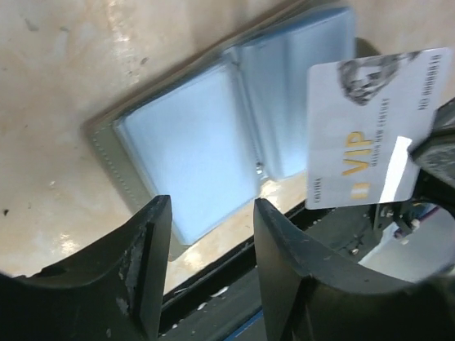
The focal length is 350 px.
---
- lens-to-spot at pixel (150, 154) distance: 16.5 centimetres
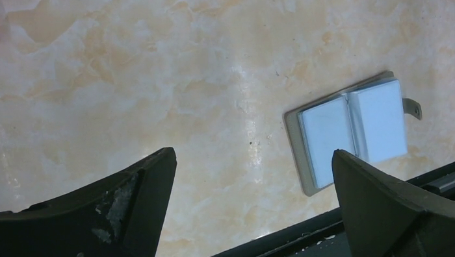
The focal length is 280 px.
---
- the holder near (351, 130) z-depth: 31.7 centimetres
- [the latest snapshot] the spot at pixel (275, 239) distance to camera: 32.7 centimetres
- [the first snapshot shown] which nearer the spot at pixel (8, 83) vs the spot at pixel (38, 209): The spot at pixel (8, 83)
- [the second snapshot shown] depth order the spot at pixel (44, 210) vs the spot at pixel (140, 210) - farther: The spot at pixel (140, 210)
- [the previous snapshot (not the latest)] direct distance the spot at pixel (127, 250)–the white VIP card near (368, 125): 11.7 centimetres
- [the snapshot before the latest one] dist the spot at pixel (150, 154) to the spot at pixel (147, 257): 7.8 centimetres
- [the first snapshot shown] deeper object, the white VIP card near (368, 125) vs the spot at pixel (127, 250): The white VIP card near (368, 125)
